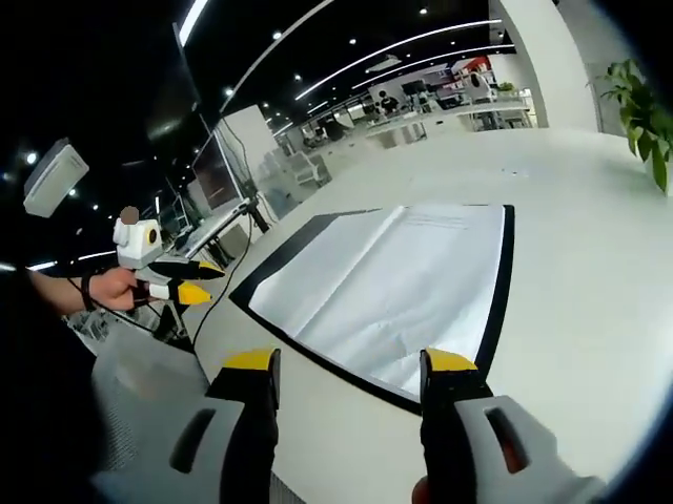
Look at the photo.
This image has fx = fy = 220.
Prompt: Say the depth of the spot at [256, 247].
Response: The depth is 0.63 meters.

Prompt: I need the actual distance from the spot at [252, 121] to the spot at [372, 445], not the on-screen one.
Response: I get 5.23 meters.

Prompt: Depth estimate for the spot at [372, 99], please.
Response: 4.36 meters from the camera.

Prompt: Which is closer to where the photo was taken from, the spot at [292, 193] or the spot at [368, 162]?
Response: The nearer one is the spot at [368, 162].

